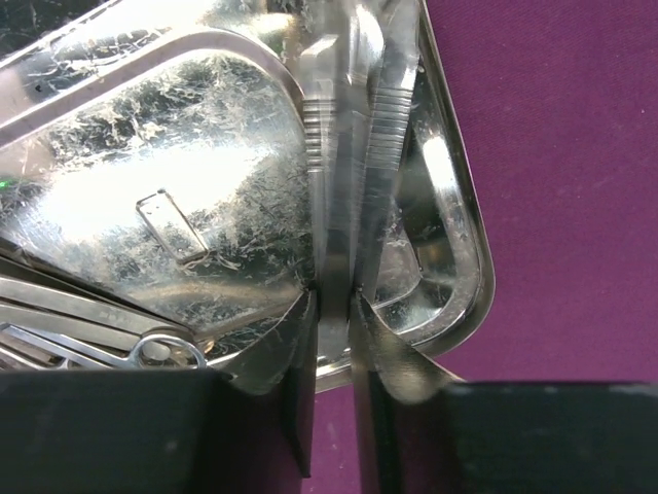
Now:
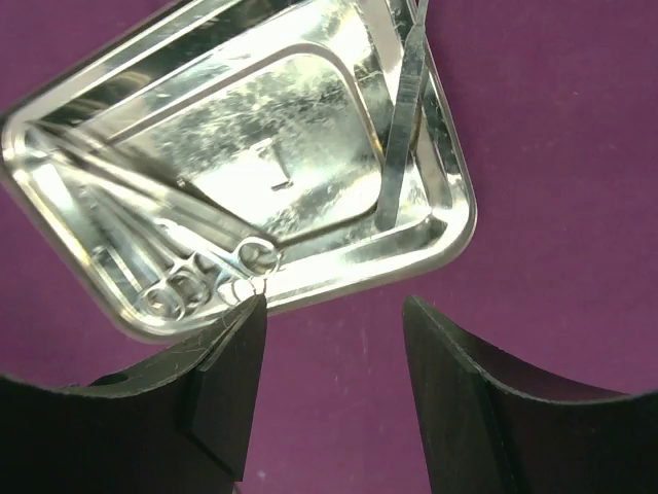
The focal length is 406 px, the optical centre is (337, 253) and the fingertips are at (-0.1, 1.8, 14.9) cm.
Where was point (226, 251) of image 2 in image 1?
[116, 353]
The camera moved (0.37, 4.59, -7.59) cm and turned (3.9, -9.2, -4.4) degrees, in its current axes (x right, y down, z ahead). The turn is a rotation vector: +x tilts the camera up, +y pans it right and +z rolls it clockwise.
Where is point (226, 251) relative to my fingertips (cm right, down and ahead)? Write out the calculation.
In image 1: (116, 353)
Lens distortion: small
With the camera's turn undone = (116, 353) rotated by (-3.9, 9.2, 4.4) degrees = (184, 361)
Parallax in y = 361 − 251 = 110 px
Pixels from centre = 361 − 253 = 108 px
Depth = (focal length × move down − pixels from centre × move ahead) ÷ parallax = (406 × 4.59 − 108 × (-7.59)) ÷ 110 = (1863.54 − (-819.72)) ÷ 110 = 2683.26 ÷ 110 = 24.4 cm
Right of the camera = (x − centre x) × depth ÷ focal length = (226 − 337) × 24.4 ÷ 406 = -6.7 cm
Down from the camera = (y − centre y) × depth ÷ focal length = (251 − 253) × 24.4 ÷ 406 = -0.1 cm
From the fingertips = (right, down, depth) − fingertips = (-6.7, -0.1, 24.4) − (-0.1, 1.8, 14.9) = (-6.6, -1.9, 9.5) cm
Between the fingers? no
